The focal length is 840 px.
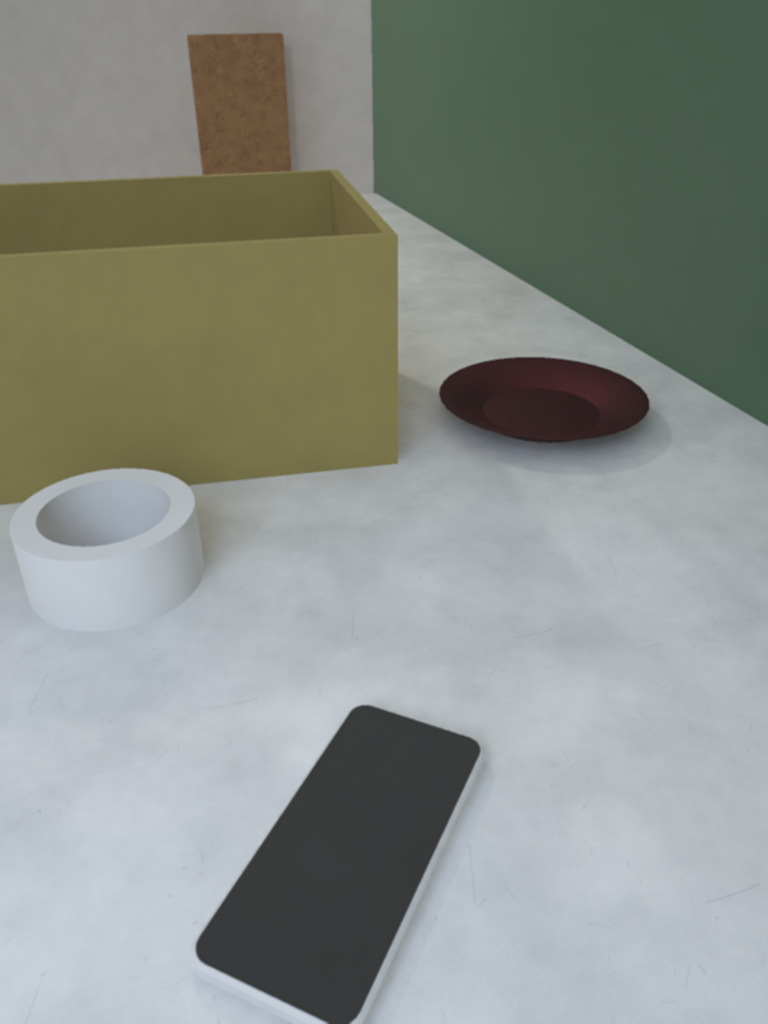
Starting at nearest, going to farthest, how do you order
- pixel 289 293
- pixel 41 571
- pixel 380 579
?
pixel 41 571
pixel 380 579
pixel 289 293

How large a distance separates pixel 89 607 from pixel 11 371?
0.606 ft

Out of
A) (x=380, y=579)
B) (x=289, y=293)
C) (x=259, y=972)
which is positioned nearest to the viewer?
(x=259, y=972)

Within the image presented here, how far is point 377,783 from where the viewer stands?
0.368 m

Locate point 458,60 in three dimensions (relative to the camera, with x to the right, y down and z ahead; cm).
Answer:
(9.9, -60.2, 112.0)

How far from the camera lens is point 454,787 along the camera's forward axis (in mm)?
366

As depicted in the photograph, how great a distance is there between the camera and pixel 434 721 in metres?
0.411

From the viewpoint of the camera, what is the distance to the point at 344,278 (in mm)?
559

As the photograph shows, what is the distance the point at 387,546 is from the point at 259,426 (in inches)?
5.39

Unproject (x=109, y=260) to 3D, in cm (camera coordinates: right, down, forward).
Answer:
(-17.1, -15.7, 52.4)

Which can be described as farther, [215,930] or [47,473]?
[47,473]

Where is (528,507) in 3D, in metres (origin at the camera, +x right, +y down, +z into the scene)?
(0.100, -0.003, 0.583)

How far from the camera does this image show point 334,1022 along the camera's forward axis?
282 mm

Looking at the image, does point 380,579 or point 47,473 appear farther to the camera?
point 47,473

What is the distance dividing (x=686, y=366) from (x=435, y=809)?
1.830ft

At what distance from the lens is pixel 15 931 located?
320 millimetres

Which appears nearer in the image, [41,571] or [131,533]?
[41,571]

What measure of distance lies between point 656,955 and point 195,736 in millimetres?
220

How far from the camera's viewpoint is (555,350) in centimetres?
84.3

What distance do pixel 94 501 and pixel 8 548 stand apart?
71 millimetres

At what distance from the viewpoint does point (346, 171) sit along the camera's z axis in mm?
2692

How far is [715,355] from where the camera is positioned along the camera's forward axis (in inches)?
28.98
